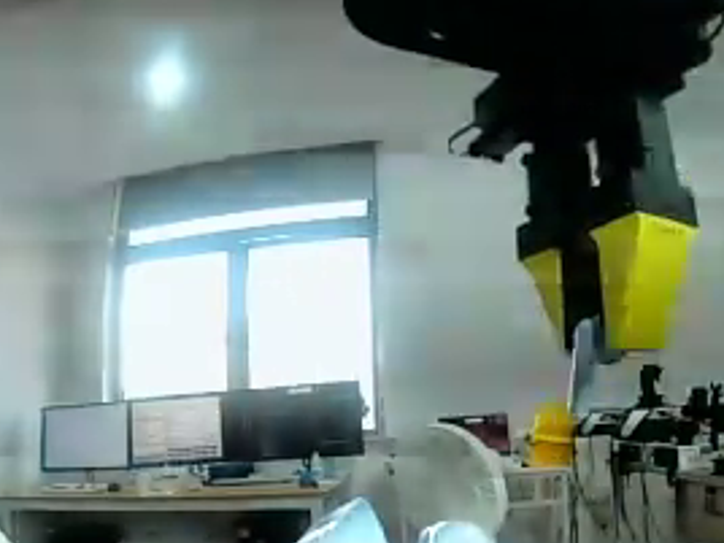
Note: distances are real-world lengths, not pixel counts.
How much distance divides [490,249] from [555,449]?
116.7 centimetres

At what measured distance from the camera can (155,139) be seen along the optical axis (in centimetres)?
291.2

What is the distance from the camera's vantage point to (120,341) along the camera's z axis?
3048 millimetres

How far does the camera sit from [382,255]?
9.731 feet

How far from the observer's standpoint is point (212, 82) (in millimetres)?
2613

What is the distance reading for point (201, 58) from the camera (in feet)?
8.02

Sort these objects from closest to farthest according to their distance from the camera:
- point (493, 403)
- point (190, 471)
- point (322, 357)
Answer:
point (190, 471) → point (493, 403) → point (322, 357)

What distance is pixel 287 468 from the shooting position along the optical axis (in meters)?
2.34

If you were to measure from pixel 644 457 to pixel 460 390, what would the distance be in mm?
1057

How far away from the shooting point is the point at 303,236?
3.10 m

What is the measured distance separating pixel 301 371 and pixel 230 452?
66.9 centimetres

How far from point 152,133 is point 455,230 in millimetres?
1693

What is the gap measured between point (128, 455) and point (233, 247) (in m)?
1.27

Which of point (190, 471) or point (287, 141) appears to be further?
point (287, 141)

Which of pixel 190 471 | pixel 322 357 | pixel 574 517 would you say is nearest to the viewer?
pixel 574 517

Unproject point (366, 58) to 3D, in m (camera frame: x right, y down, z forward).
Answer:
(-0.012, -1.028, 2.590)

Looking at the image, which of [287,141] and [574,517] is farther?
[287,141]

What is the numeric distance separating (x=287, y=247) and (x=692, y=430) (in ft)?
7.38

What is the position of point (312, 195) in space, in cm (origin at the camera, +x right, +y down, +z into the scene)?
(-27.4, -41.6, 307.5)

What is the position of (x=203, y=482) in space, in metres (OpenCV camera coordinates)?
(-0.689, 0.846, 2.219)

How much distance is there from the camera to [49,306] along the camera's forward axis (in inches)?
112.26

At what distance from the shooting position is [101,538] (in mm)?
2423
